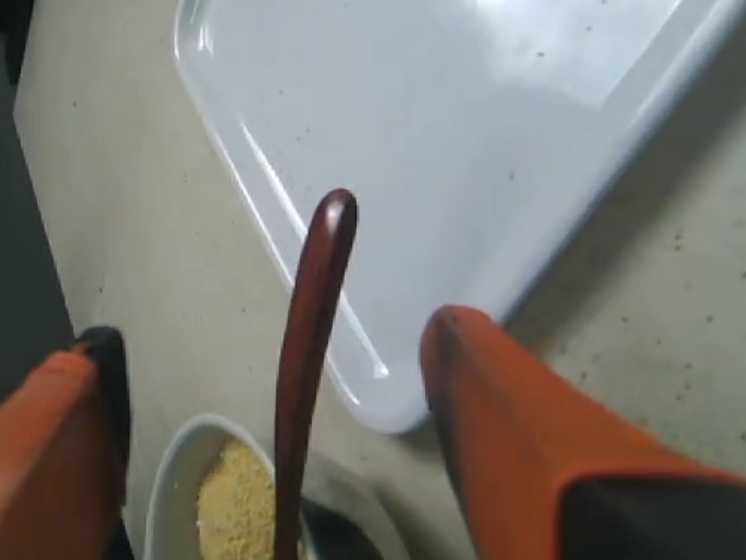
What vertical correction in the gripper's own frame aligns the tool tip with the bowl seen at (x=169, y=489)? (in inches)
down: 5.1
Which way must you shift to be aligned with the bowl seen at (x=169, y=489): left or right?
left
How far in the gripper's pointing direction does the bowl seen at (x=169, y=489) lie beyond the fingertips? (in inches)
4.5
